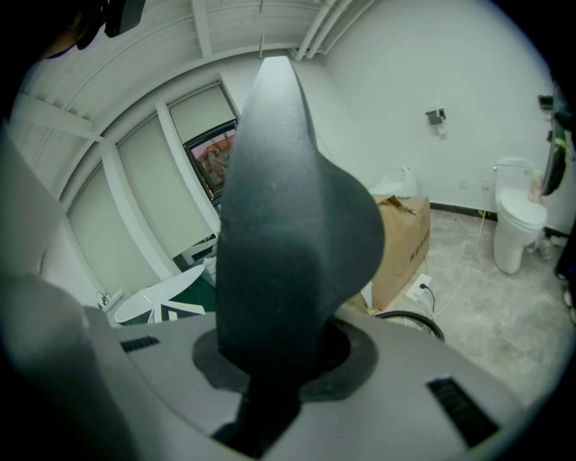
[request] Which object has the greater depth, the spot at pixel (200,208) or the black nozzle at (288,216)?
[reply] The spot at pixel (200,208).
